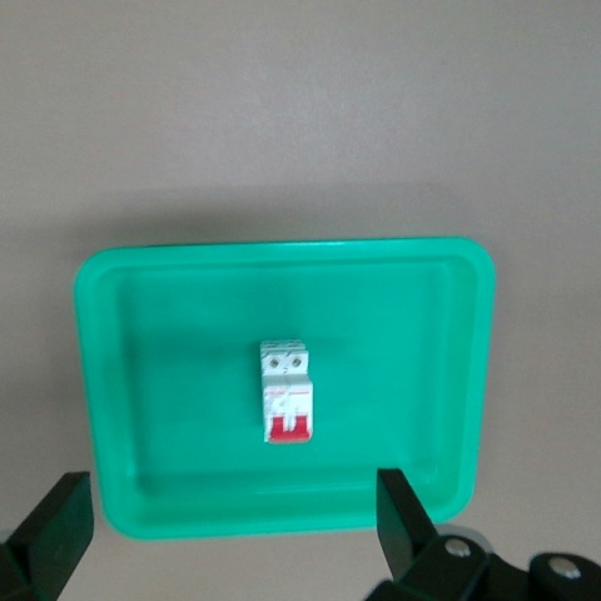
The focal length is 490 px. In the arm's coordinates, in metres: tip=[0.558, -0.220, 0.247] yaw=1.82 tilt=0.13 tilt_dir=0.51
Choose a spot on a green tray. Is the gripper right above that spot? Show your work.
Green tray: at (390, 316)
Where the gripper would land: (239, 302)
Error right in the picture ≈ 0.128 m
Error up in the picture ≈ -0.016 m
Picture right, in the arm's axes = (cos(yaw), sin(yaw)) = (cos(1.82), sin(1.82)) = (-0.247, 0.969)
Picture up, in the arm's axes = (-sin(yaw), cos(yaw)) = (-0.969, -0.247)
Move = error right · picture right + error up · picture up = 0.128 · (-0.247, 0.969) + (-0.016) · (-0.969, -0.247) = (-0.016, 0.128) m
Target = tip + move = (0.558, -0.220) + (-0.016, 0.128) = (0.542, -0.092) m
Length of the move = √((-0.016)² + 0.128²) = 0.129 m
Lined up (within 0.02 m)? 0.129 ≥ 0.02, so no
